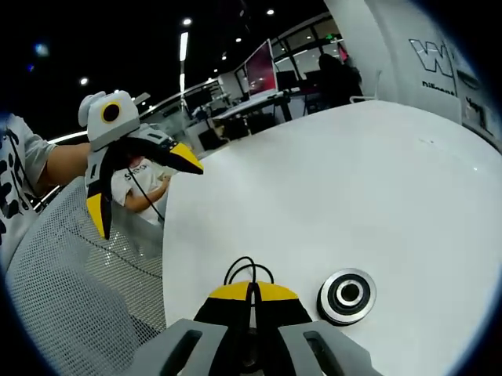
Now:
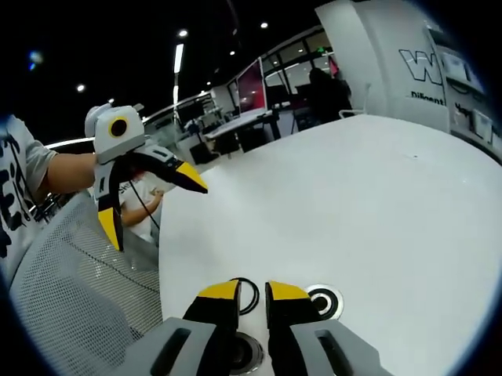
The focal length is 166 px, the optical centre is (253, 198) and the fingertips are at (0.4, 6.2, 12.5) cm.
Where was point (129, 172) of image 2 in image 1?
[126, 159]
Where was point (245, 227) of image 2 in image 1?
[255, 209]
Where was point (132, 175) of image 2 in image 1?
[129, 162]
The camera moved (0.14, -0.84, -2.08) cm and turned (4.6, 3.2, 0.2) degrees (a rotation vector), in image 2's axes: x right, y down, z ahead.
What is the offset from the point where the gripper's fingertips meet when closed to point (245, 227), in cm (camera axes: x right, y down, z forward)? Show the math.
In image 1: (255, 209)
Lens distortion: small
Without the rotation = (255, 209) rotated by (-4.6, -3.2, -0.2) degrees = (246, 223)
Parallax in y = 223 - 227 = -4 px, too small to triangulate
Depth ~ 24.3 cm
Right of the camera = (x - centre x) * depth / focal length = (245 - 253) * 24.3 / 166 = -1.2 cm
Down from the camera = (y - centre y) * depth / focal length = (227 - 198) * 24.3 / 166 = 4.2 cm
From the fingertips = (right, down, depth) - fingertips = (-1.2, 4.2, 24.3) - (0.4, 6.2, 12.5) = (-1.6, -2.0, 11.8) cm
Would closing now pinch that exact spot? no
